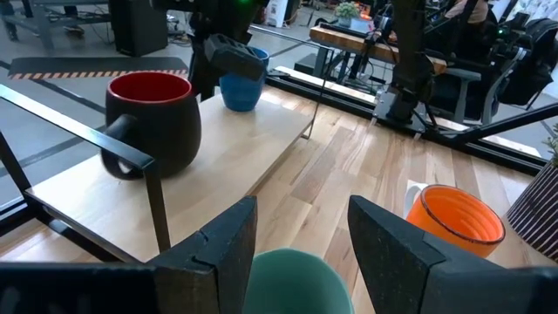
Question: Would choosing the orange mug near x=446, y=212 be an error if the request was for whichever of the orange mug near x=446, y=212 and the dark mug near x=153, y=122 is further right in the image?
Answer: no

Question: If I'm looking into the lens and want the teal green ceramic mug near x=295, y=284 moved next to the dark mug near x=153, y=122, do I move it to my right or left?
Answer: right

